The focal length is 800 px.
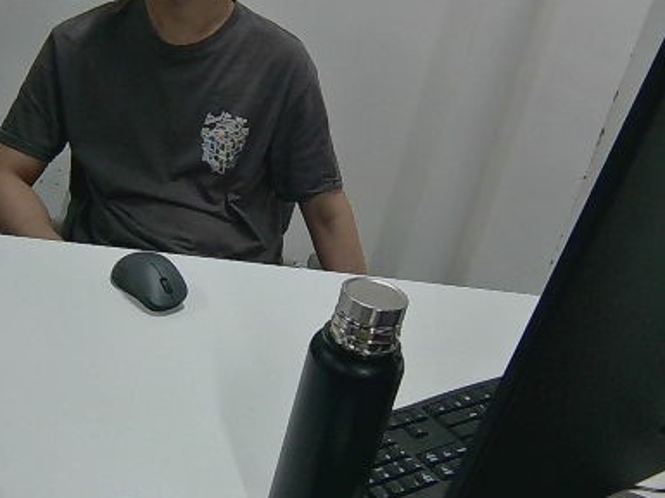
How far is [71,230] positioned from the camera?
4.460 ft

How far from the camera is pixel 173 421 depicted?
0.735 metres

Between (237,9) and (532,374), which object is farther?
(237,9)

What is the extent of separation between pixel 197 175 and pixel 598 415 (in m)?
0.902

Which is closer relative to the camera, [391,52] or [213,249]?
[213,249]

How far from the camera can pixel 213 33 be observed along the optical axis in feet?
4.149

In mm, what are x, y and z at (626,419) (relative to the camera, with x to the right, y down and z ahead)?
(187, 108, 524)

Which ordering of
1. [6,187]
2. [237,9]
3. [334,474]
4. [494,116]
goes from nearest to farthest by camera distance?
[334,474] → [6,187] → [237,9] → [494,116]

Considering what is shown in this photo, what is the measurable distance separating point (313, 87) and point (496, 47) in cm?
87.3

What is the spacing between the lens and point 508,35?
6.599ft

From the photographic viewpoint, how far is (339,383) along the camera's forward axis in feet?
1.817

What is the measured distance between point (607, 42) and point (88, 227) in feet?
3.882

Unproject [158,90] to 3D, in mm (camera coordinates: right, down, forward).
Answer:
(-279, -253, 1258)

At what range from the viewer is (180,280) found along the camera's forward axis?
3.061ft

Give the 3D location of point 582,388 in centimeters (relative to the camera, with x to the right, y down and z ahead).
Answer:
(14.2, 7.9, 46.7)

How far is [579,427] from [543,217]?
4.927 feet

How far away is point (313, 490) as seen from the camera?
587 mm

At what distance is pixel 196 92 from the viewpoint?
4.145 ft

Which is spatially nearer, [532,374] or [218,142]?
[532,374]

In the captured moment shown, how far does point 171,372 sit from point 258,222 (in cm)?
57.3

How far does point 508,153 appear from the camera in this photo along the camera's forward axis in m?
2.088

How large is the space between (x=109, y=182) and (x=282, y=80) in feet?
1.066

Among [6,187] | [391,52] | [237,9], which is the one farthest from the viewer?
[391,52]
